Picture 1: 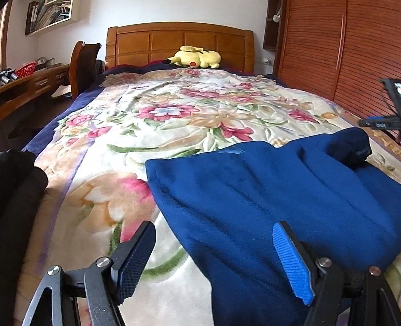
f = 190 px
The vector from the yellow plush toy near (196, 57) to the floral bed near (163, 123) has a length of 115.5 cm.
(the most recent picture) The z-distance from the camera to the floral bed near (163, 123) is 49.8 cm.
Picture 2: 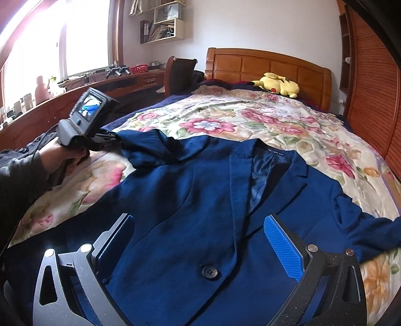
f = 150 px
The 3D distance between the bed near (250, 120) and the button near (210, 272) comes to 63.7 cm.
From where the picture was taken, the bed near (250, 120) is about 64.2 cm away.
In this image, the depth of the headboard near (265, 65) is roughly 120.0 cm.
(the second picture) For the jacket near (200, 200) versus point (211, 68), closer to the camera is the jacket near (200, 200).
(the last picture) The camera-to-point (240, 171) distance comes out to 31.3 cm.
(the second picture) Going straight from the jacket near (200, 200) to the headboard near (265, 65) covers 161.8 cm.
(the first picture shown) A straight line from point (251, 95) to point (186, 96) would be 36.4 cm long.
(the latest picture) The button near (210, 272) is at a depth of 15.4 cm.
